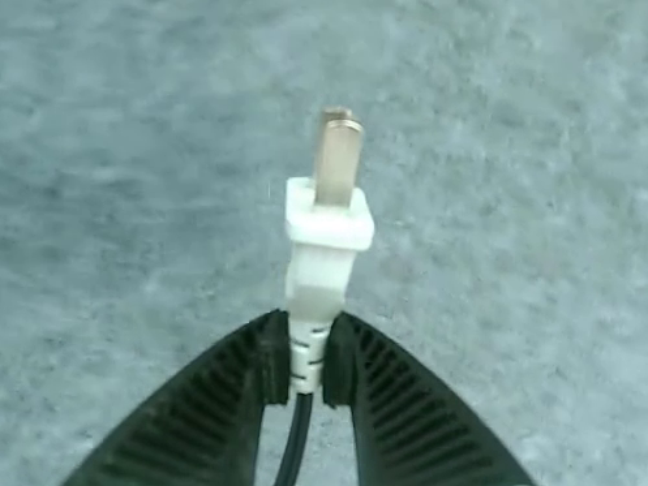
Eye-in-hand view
Assess if the surface at 210,473 is at a larger distance from the camera than the surface at 558,284.

no

Does the surface at 243,91 sit beyond the 0.3 meters mark from the camera?

no

What's the z-distance of the surface at 565,47 from the camera?

0.169 meters

Along the viewing direction, how far away is the surface at 177,78?

0.163 meters

Give me the depth of the surface at 500,243.

0.176 meters

How far is the surface at 236,336 to the surface at 210,473?

0.034 meters

